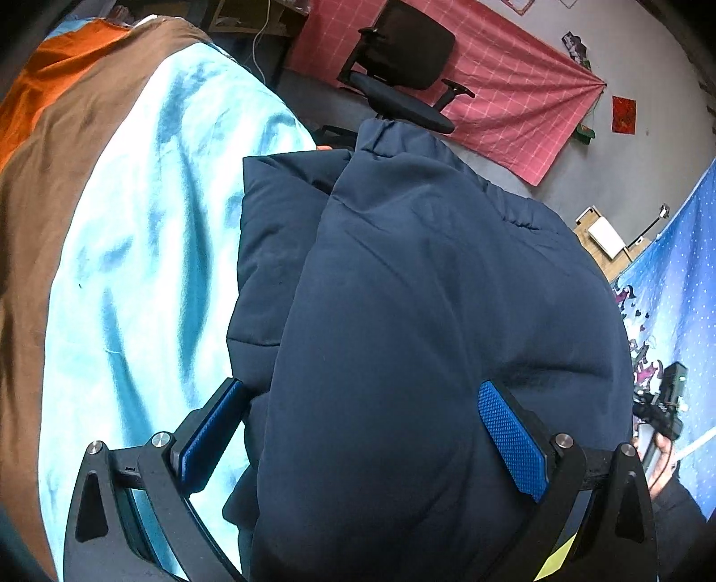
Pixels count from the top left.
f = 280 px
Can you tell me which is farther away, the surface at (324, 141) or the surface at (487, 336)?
The surface at (324, 141).
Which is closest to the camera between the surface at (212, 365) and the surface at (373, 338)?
The surface at (373, 338).
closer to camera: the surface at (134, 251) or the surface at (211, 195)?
The surface at (134, 251).
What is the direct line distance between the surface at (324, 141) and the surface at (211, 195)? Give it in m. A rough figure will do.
About 1.34 metres.
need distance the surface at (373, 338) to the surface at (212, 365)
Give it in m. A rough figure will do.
About 0.10 metres.
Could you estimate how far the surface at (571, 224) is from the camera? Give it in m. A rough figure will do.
About 1.78 metres.
